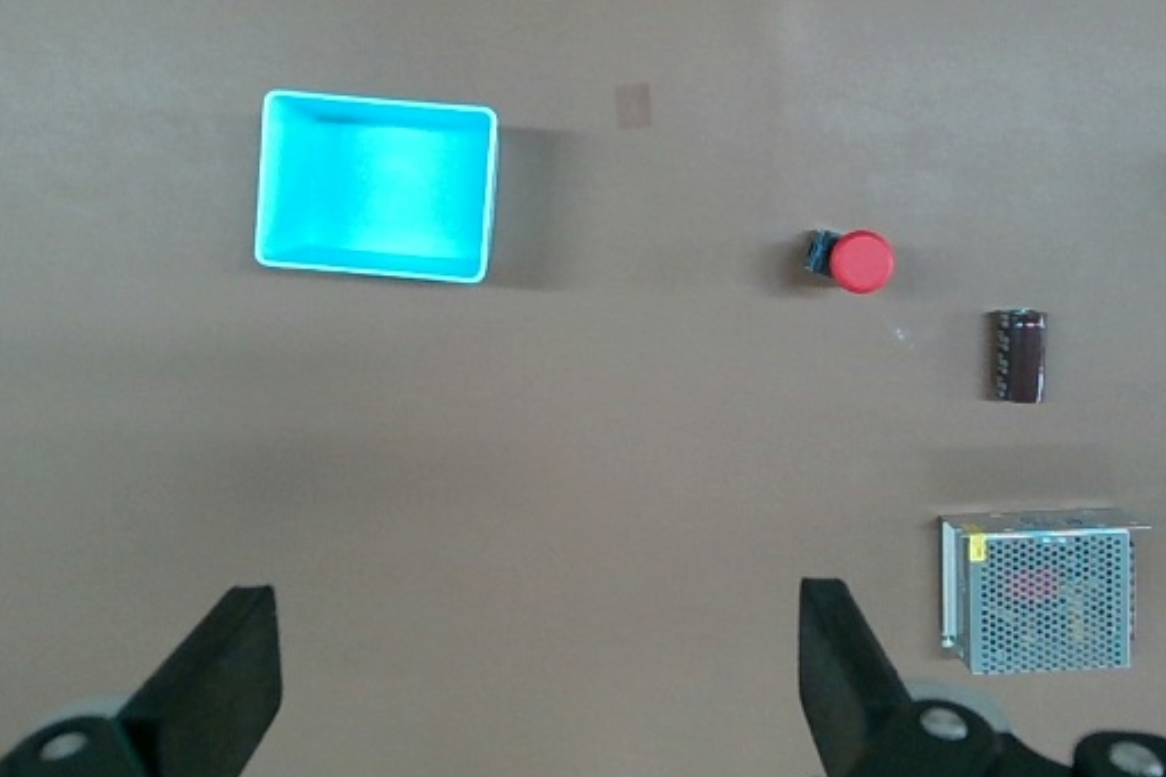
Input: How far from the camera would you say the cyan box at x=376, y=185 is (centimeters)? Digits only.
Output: 60.9
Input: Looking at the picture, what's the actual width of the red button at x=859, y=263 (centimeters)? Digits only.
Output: 3.6
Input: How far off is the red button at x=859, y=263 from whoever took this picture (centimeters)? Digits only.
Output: 53.3
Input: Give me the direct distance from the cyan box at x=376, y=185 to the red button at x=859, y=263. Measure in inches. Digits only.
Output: 12.8
